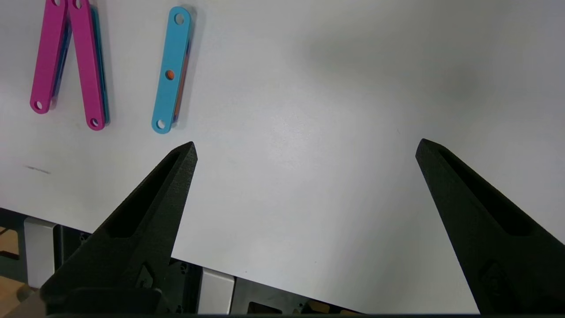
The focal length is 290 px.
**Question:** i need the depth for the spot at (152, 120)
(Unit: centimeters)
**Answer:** The camera is separated from the spot at (152, 120) by 28.7 cm.

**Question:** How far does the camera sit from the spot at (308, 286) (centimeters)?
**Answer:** Along the camera's viewing axis, the spot at (308, 286) is 33.9 cm out.

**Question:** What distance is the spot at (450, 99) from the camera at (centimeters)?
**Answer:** The camera sees the spot at (450, 99) at a depth of 24.7 cm.

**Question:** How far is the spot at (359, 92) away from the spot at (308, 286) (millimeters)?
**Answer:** The spot at (359, 92) and the spot at (308, 286) sit about 227 mm from each other.

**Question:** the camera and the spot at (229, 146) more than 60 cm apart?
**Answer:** no

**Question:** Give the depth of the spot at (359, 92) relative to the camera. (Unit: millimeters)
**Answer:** The spot at (359, 92) is at a depth of 258 mm.

